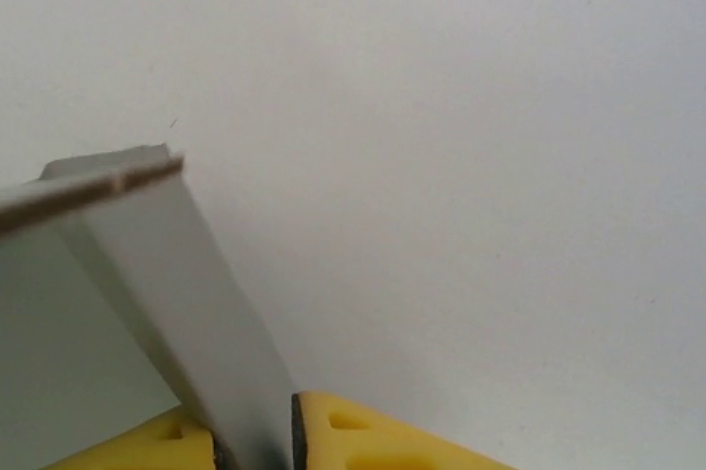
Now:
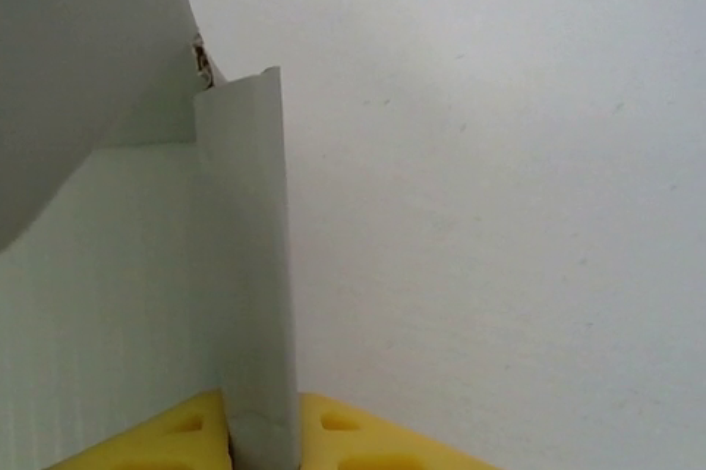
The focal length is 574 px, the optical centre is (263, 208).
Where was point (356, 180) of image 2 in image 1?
[621, 364]
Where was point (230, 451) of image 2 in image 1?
on the gripper
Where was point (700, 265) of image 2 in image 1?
out of view
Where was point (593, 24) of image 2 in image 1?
out of view
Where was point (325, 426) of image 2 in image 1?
on the gripper
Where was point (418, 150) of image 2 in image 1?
[677, 353]
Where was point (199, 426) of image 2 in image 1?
on the gripper
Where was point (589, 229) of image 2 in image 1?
out of view
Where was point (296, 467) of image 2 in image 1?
on the gripper
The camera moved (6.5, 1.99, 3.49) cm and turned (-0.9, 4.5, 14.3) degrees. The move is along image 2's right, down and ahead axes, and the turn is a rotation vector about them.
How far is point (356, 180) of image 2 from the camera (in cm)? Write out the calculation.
Match in image 1: (621, 364)
Lens distortion: small
With the camera's turn undone = (621, 364) rotated by (0.9, -4.5, -14.3) degrees = (585, 264)
Parallax in x = 585 − 356 = 229 px
Pixels from centre = 585 − 263 = 322 px
Depth = (focal length × move right − pixels from centre × move ahead) / parallax = (574 × 6.5 − 322 × 3.49) / 229 = (3731 − 1123.78) / 229 = 2607.22 / 229 = 11.4 cm
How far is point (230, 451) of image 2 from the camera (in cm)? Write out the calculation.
Match in image 1: it moves with the camera, so can't triangulate
Estimated depth ≈ 7.3 cm
